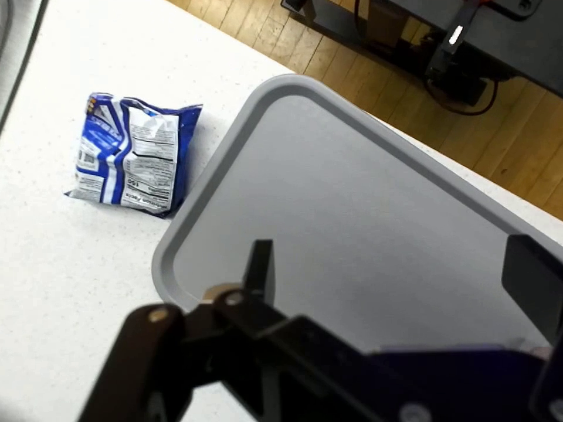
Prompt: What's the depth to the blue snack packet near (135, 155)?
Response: approx. 0.438 m

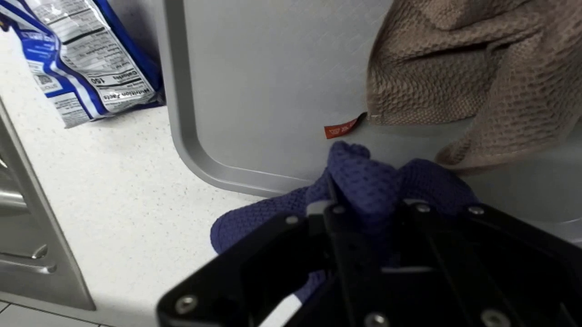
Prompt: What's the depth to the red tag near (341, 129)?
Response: approx. 0.297 m

